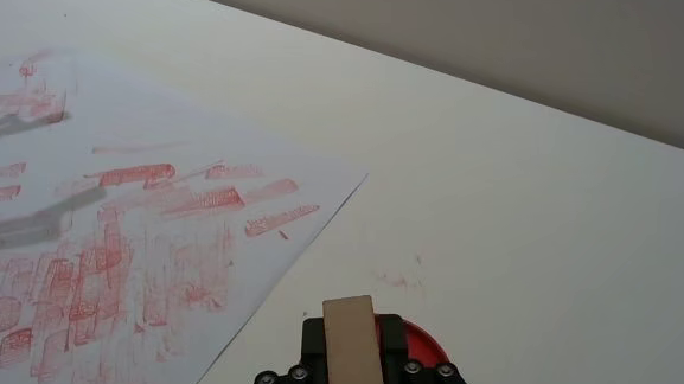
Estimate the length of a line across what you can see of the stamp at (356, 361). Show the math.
Physical size ≈ 1.7 cm
Edges: (327, 365), (380, 359)
Apparent size = √((380 - 327)² + (365 - 359)²) = 53 px
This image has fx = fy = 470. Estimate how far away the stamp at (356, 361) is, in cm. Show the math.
Depth = focal length × physical size / apparent size = 470 × 1.7 / 53 = 15.1 cm
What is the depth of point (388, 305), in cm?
22.6
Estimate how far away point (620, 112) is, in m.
0.315
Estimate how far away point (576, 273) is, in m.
0.246
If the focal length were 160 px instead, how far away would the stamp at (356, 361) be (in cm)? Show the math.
Depth = focal length × physical size / apparent size = 160 × 1.7 / 53 = 5.1 cm
